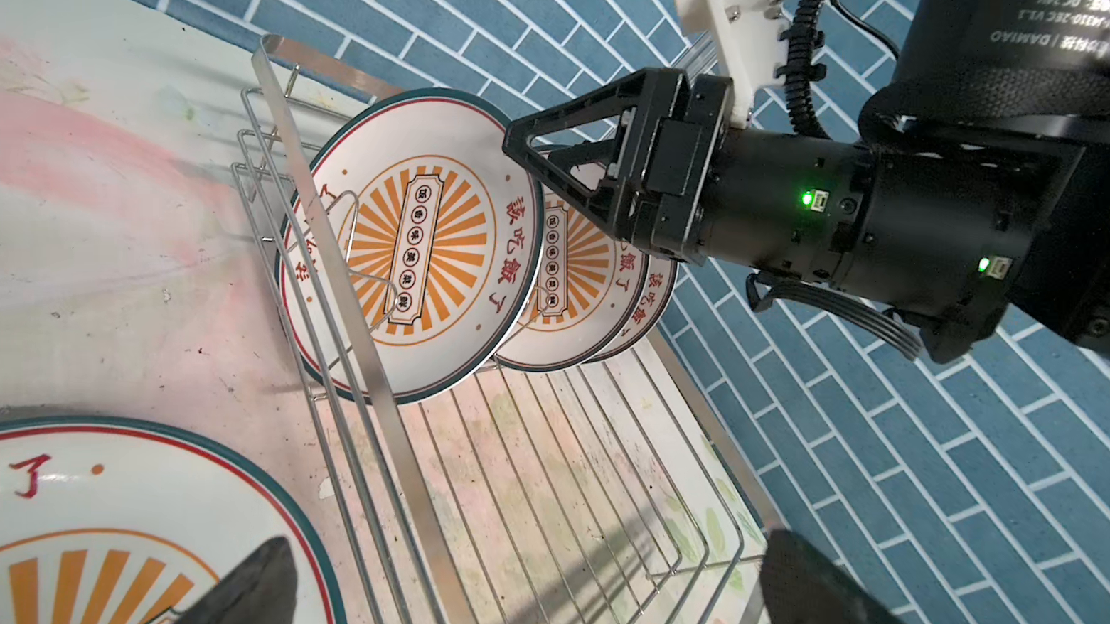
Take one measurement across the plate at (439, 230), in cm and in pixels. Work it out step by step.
Real size ~ 16.9 cm
Edge pixels: (395, 97), (489, 355)
Apparent size = sqrt((489 - 395)**2 + (355 - 97)**2) = 275 px
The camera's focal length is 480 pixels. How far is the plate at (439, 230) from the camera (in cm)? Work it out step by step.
Depth = focal length * real size / apparent size = 480 * 16.9 / 275 = 29.5 cm
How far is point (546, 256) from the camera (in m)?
0.410
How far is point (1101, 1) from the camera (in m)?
0.119
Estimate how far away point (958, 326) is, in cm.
15.6
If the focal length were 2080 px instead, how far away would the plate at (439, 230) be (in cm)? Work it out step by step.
Depth = focal length * real size / apparent size = 2080 * 16.9 / 275 = 127.8 cm
